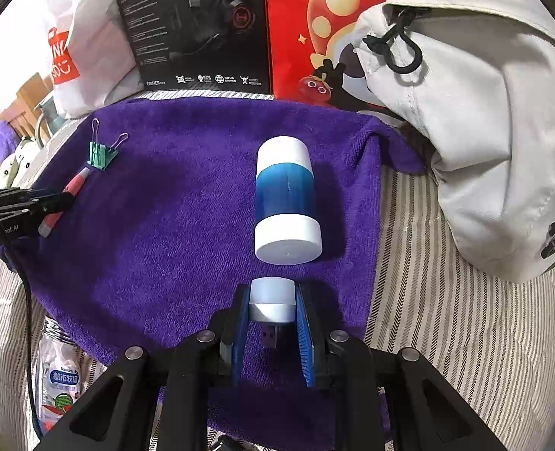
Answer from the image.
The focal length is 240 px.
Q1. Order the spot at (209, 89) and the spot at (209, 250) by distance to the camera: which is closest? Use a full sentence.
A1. Between the spot at (209, 89) and the spot at (209, 250), the one more in the foreground is the spot at (209, 250).

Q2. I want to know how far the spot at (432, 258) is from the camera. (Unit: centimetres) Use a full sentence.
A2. In this image, the depth of the spot at (432, 258) is roughly 14.1 centimeters.

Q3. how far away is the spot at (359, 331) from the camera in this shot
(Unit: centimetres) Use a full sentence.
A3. Relative to the camera, the spot at (359, 331) sits at a depth of 9.1 centimeters.

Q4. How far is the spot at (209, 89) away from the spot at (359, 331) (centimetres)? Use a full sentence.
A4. The spot at (209, 89) and the spot at (359, 331) are 30.9 centimeters apart.

